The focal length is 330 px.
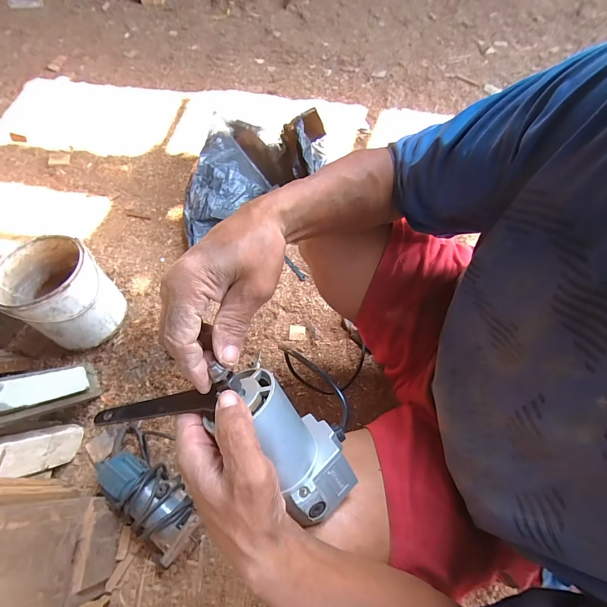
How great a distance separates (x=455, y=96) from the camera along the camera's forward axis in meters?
1.185

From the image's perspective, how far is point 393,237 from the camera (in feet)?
1.417

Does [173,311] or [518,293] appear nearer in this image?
[173,311]

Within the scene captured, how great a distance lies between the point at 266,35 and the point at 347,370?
4.285 ft

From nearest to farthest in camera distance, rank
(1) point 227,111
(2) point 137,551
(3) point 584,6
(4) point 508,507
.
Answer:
(4) point 508,507 → (2) point 137,551 → (1) point 227,111 → (3) point 584,6

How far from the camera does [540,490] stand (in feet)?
0.824

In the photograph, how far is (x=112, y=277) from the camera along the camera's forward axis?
826mm

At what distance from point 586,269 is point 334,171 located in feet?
0.717

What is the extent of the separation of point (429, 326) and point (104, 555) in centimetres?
65.2

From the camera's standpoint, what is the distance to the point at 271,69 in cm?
123.3

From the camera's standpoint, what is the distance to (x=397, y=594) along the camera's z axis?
263 millimetres

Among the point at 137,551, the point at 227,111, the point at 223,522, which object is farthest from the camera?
the point at 227,111

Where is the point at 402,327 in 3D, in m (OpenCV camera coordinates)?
(0.135, 0.033, 0.460)

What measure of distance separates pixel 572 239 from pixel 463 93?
1244mm

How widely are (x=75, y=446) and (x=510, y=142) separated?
823mm

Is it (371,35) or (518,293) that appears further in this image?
(371,35)

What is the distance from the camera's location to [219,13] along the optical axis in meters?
1.313

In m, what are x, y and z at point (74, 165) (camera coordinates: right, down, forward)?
(-0.703, -0.423, 0.992)

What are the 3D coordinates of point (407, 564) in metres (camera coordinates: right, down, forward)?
(0.094, 0.239, 0.305)

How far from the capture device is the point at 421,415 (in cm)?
45.5

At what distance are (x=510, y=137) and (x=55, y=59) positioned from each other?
1.612 metres

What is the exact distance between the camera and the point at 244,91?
1.132m

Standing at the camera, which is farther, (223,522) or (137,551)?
(137,551)
